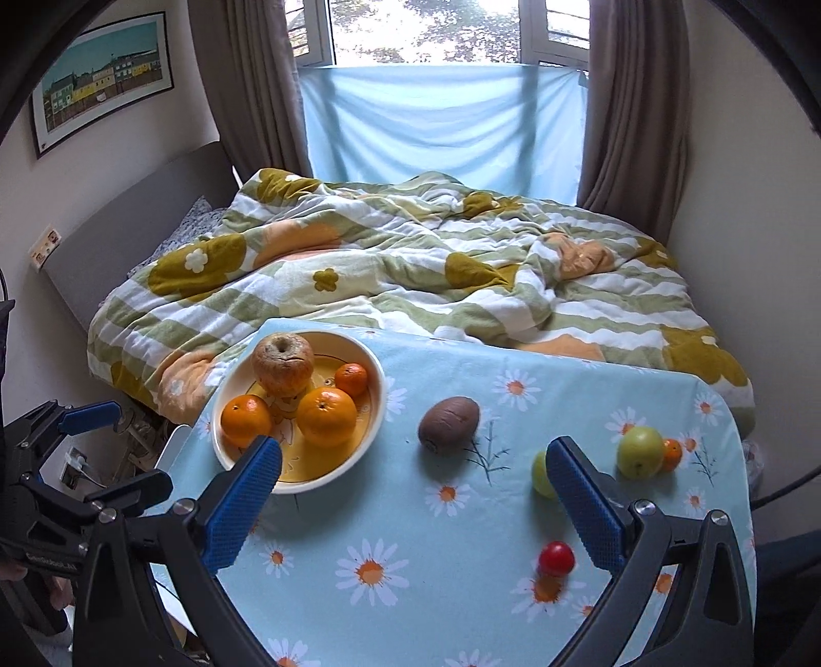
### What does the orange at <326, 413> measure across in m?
0.055 meters.

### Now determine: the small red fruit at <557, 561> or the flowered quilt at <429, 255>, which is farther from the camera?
The flowered quilt.

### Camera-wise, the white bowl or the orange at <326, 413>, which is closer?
The orange.

